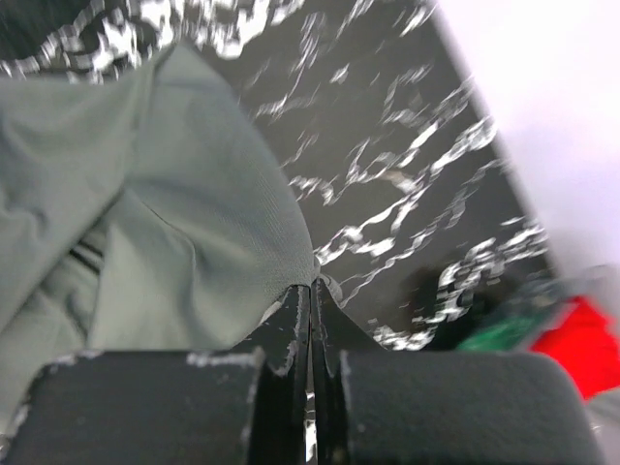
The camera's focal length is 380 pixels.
Q1. Which one is closer up, the spot at pixel [419, 74] or the spot at pixel [29, 294]?
A1. spot at pixel [29, 294]

Q2. need distance the spot at pixel [29, 294] to the spot at pixel [501, 144]
(Unit: inches)
A2. 17.5

Q3. At what distance from the camera does the spot at pixel [501, 144] appear? (Unit: inches)
A3. 16.2

Q4. Depth estimate for the spot at pixel [511, 266], please. (Unit: inches)
A4. 16.8

Q5. Please report the distance between the lens and the spot at pixel [108, 251]. (Unit: inches)
A5. 9.6

Q6. The spot at pixel [376, 66] closer than 6 in to the lens? Return a boolean.
A6. false

Q7. The spot at pixel [334, 235] — depth? (Unit: inches)
A7. 13.3

